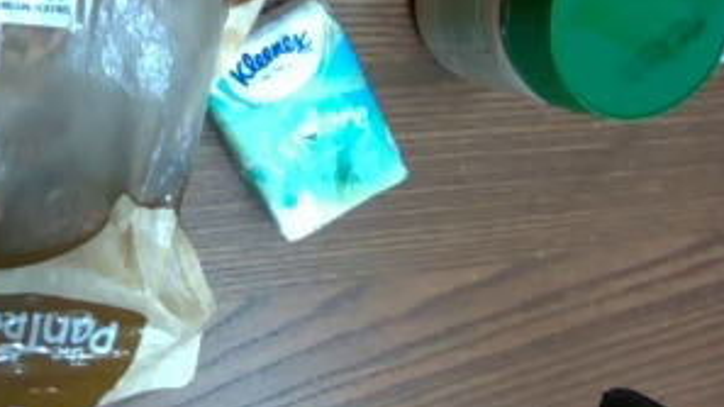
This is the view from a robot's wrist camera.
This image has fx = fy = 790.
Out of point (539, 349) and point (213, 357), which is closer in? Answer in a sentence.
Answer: In this photo, of point (539, 349) and point (213, 357), the one closer to the camera is point (213, 357).
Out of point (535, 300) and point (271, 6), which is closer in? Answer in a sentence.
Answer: In this photo, of point (535, 300) and point (271, 6), the one closer to the camera is point (271, 6).
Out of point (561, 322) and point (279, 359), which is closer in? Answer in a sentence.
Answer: In this photo, of point (561, 322) and point (279, 359), the one closer to the camera is point (279, 359).
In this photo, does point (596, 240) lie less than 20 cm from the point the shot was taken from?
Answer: no
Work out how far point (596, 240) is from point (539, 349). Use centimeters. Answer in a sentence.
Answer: The Euclidean distance from point (596, 240) to point (539, 349) measures 5.6 cm.
